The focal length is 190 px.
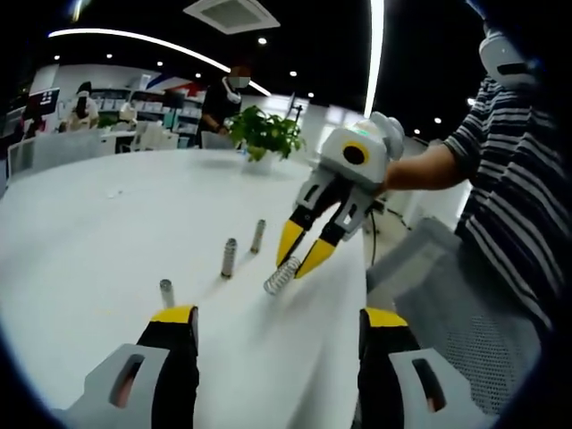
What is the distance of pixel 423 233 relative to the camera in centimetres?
27.9

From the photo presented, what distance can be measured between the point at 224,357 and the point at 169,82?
5.605 meters

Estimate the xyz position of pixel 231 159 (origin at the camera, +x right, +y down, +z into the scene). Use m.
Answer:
(-0.330, -0.392, 1.113)

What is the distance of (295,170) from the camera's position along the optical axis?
135.1cm

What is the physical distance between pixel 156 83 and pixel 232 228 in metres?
5.312

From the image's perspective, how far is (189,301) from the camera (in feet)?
0.607

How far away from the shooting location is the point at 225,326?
17.2 centimetres

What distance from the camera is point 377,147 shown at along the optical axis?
15.6 cm

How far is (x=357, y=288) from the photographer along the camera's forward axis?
29.2 cm

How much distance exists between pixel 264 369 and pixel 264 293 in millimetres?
107

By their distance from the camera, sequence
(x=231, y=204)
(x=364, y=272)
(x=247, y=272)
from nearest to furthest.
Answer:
(x=247, y=272) < (x=364, y=272) < (x=231, y=204)

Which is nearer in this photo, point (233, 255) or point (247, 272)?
point (233, 255)

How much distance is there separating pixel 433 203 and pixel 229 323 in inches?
176.51

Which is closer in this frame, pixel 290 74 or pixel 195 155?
pixel 195 155

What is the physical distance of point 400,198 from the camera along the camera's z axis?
4154 mm

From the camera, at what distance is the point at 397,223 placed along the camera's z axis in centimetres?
399.2

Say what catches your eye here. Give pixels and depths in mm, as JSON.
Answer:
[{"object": "held spring", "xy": [282, 276], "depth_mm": 170}]

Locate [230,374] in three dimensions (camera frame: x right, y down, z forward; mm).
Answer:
(-48, 137, 125)
